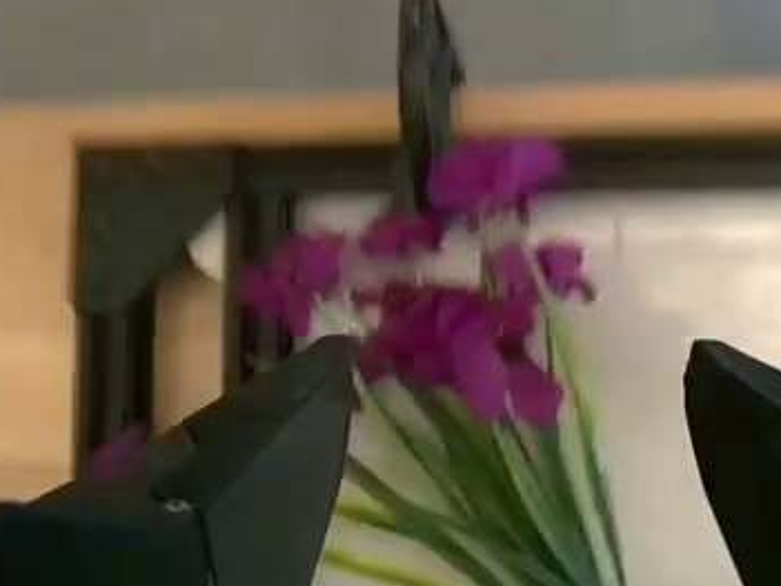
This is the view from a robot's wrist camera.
What forward advance puts the fingertips level with the magenta blossom near (x=488, y=179)? (in centimetres)
That'd be 13.9 cm.
